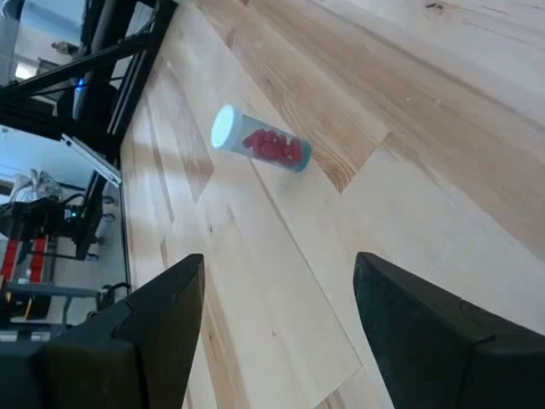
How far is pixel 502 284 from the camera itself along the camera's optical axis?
0.446ft

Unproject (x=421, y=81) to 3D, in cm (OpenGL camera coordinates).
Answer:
(7.1, 5.9, -18.2)

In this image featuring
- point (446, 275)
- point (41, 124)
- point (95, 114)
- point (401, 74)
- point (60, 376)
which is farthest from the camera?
point (95, 114)

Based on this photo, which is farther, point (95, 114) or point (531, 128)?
point (95, 114)

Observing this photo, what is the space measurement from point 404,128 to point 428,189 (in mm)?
35

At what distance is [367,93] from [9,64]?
3906 millimetres

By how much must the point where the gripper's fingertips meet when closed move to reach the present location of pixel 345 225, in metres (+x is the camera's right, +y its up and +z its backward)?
(0.037, 0.008, -0.091)

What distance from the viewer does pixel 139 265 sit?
0.481m

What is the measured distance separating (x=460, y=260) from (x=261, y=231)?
14.1cm

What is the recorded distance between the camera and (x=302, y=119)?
252 mm

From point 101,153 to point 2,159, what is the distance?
3370 mm

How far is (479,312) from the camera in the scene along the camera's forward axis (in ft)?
0.233

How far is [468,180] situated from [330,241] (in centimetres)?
7.7

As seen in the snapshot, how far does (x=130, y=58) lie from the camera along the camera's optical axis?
2.477 ft

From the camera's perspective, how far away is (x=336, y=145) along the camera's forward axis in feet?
0.722

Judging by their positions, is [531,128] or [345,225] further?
[345,225]

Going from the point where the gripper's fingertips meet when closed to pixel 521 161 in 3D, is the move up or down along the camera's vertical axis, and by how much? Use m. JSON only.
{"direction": "up", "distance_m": 0.034}

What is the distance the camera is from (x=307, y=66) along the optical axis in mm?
262

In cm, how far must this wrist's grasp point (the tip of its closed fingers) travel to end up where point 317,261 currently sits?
10.6

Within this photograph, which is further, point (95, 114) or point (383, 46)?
point (95, 114)

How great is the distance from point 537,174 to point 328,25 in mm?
170

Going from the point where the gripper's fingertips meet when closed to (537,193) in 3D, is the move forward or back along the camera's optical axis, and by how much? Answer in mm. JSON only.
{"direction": "forward", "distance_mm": 24}

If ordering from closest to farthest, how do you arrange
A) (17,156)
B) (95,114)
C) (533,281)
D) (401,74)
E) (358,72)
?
(533,281) → (401,74) → (358,72) → (95,114) → (17,156)

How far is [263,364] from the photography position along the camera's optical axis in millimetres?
231

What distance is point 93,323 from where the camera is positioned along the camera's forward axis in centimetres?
6.3

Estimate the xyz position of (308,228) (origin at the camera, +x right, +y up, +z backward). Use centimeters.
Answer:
(2.1, -1.5, -22.5)

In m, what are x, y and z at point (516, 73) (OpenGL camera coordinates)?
(0.093, 0.050, -0.148)
